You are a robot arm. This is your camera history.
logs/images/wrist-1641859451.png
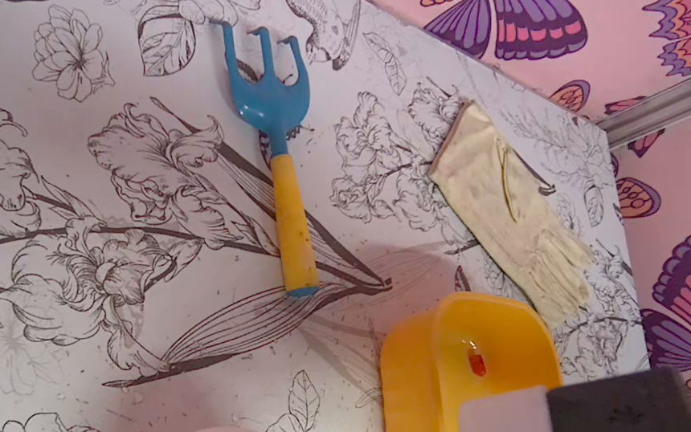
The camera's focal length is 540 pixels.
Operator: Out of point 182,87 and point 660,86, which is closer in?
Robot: point 182,87
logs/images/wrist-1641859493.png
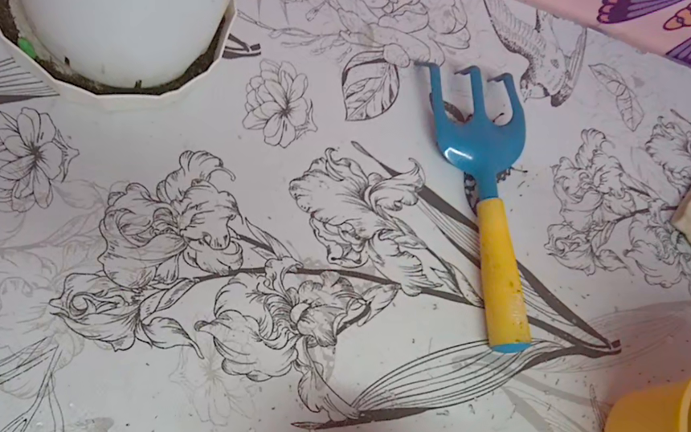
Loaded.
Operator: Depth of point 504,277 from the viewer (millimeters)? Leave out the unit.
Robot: 402
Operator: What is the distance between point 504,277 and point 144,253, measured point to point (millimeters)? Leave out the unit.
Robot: 245
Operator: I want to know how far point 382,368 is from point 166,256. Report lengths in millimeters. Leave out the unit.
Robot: 155
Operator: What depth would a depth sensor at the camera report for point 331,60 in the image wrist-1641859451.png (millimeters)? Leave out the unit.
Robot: 535
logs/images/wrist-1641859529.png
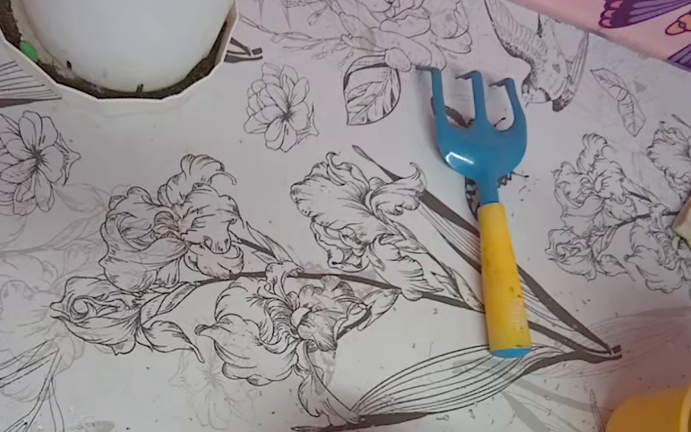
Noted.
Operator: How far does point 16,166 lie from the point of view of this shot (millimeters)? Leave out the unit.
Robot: 295
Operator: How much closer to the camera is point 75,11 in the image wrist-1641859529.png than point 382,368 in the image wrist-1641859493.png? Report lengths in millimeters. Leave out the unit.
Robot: 74
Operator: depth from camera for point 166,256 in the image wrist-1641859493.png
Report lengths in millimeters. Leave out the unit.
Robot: 317
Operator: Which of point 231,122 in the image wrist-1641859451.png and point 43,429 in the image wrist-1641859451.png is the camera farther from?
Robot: point 231,122 in the image wrist-1641859451.png
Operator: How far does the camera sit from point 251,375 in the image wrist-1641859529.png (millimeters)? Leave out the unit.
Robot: 315
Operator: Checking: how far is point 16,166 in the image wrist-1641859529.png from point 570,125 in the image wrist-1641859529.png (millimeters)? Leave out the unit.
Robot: 442
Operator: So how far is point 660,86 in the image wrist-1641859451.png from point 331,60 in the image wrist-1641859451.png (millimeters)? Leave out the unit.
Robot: 543
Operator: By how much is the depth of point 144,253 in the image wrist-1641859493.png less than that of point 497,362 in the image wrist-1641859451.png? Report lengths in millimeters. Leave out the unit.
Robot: 225
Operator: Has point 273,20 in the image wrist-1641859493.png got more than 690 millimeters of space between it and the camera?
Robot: No.
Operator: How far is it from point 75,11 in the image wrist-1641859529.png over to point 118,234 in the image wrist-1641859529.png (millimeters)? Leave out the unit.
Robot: 115
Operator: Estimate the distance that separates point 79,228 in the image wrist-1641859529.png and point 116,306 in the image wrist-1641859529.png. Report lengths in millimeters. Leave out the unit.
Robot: 50
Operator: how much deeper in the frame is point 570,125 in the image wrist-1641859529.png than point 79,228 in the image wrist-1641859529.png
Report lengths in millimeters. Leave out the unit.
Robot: 228
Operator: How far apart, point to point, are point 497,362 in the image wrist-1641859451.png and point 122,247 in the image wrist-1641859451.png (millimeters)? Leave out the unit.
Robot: 367
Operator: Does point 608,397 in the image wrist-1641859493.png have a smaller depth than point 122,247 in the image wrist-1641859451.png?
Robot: No.
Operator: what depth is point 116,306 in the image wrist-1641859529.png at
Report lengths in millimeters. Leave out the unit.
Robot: 292
